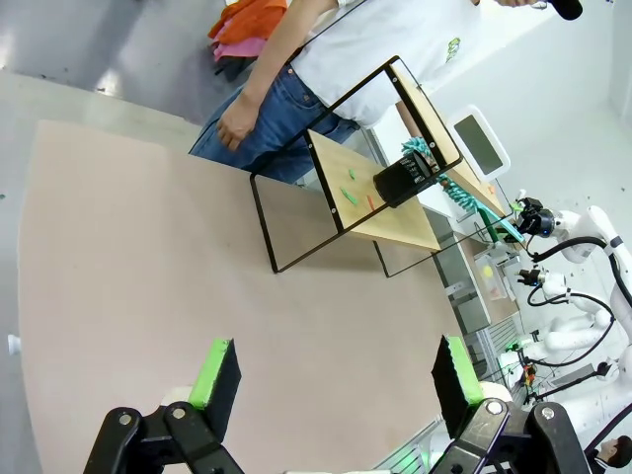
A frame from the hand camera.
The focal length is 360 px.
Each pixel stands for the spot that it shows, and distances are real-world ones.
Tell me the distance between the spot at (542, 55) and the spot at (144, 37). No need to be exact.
2.9 m
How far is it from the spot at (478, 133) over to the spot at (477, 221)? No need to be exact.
2.0 m
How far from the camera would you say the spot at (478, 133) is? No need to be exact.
0.6 m
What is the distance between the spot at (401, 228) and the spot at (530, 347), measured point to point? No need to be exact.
1.7 m
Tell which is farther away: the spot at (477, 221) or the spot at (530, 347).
The spot at (477, 221)
